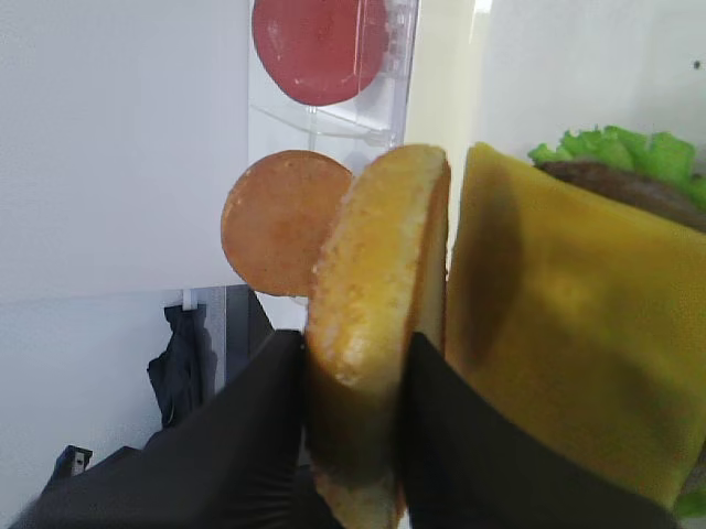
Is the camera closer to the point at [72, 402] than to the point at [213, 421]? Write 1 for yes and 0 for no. 0
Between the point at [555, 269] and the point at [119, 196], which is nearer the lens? the point at [555, 269]
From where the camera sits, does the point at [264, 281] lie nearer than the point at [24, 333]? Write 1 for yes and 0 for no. 1
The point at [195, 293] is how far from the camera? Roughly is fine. 1379 millimeters
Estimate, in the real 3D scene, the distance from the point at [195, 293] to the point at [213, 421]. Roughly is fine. 1360 millimeters
